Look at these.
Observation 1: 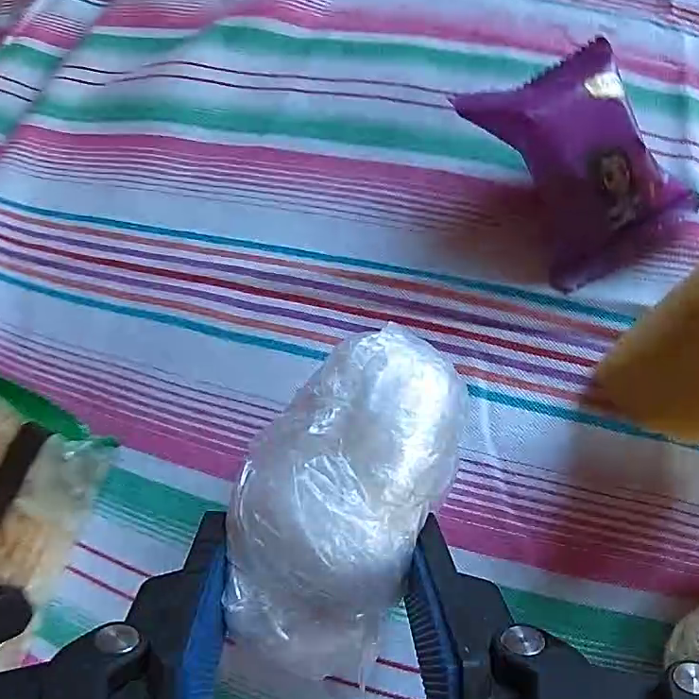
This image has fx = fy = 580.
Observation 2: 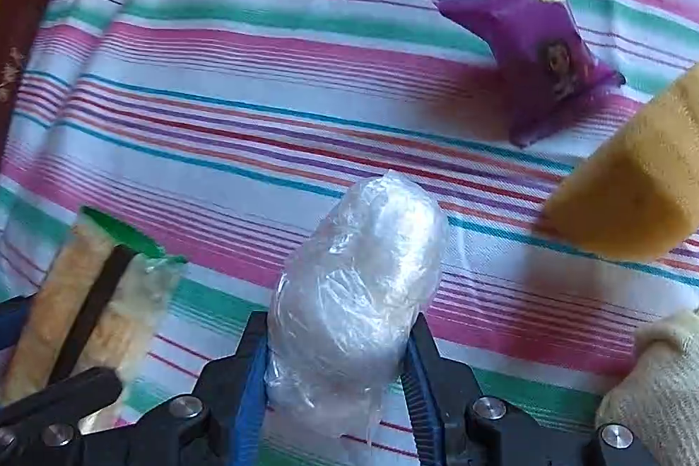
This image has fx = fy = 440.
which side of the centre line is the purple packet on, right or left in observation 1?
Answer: right
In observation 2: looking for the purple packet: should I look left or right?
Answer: right
